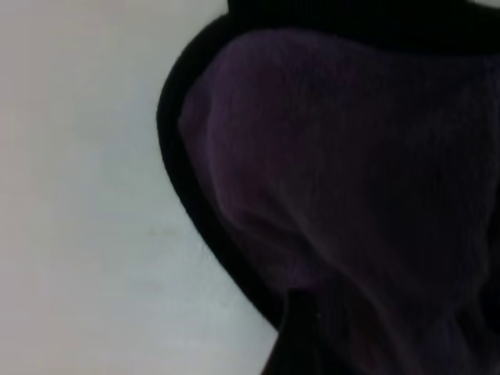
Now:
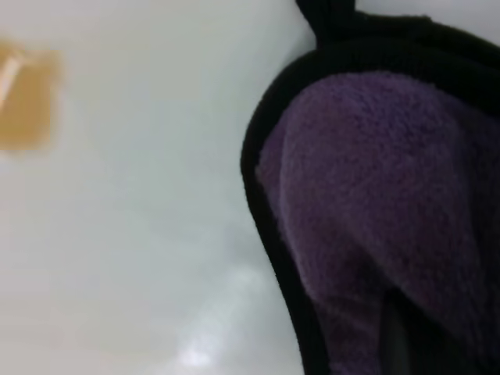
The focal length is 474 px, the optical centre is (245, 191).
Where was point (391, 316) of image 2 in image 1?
on the gripper
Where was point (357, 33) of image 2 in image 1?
out of view
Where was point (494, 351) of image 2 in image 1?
on the gripper
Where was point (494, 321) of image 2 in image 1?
on the gripper
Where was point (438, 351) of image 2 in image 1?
on the gripper
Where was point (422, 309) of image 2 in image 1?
on the gripper
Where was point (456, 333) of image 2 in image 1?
on the gripper
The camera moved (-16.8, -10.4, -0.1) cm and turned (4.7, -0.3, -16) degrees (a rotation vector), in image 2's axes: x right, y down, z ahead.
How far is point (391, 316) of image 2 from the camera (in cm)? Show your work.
Match in image 1: it moves with the camera, so can't triangulate
Estimated depth ≈ 11.3 cm
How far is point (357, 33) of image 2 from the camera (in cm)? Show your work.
Match in image 1: out of view, so can't triangulate
Estimated depth ≈ 15.2 cm
